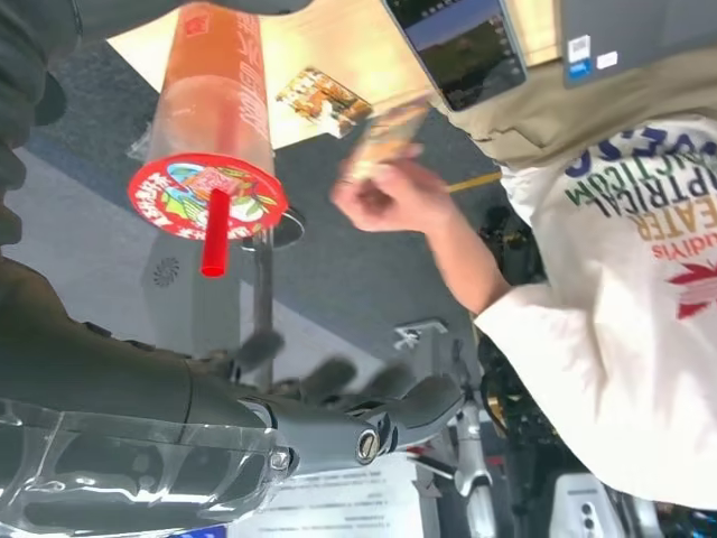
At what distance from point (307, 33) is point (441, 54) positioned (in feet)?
0.379

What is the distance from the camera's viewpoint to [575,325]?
22.89 inches

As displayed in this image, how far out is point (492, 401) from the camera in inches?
71.10

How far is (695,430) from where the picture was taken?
0.516m

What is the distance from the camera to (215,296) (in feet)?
4.175

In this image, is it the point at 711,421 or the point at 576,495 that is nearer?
the point at 711,421

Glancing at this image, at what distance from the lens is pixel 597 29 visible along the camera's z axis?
0.403 m

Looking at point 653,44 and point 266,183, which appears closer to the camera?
point 266,183

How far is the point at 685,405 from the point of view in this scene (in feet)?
1.722

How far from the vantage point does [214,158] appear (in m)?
0.260

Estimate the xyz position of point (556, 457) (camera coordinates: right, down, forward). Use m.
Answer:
(0.664, 0.635, 1.626)

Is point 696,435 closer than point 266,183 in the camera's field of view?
No

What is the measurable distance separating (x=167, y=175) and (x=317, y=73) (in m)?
0.218

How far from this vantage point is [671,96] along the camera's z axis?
0.655m

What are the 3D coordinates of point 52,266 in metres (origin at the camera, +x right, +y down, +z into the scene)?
(-1.387, -0.013, 2.124)

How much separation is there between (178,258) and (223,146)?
3.582 feet

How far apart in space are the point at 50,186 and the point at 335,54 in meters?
1.650

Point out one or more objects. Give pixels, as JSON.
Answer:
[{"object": "card", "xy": [388, 133]}]
